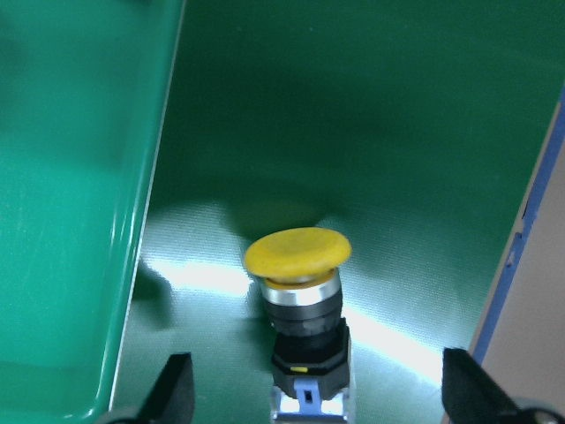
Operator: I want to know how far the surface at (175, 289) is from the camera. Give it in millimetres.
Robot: Close to 159 millimetres.
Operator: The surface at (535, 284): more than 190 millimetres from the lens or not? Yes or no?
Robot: Yes.
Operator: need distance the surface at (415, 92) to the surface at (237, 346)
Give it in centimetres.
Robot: I get 12.3 centimetres.
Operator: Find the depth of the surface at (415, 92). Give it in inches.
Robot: Approximately 6.1 inches.
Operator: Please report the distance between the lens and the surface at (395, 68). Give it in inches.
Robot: About 6.0 inches from the camera.
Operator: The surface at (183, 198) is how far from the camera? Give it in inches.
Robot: 5.9 inches.
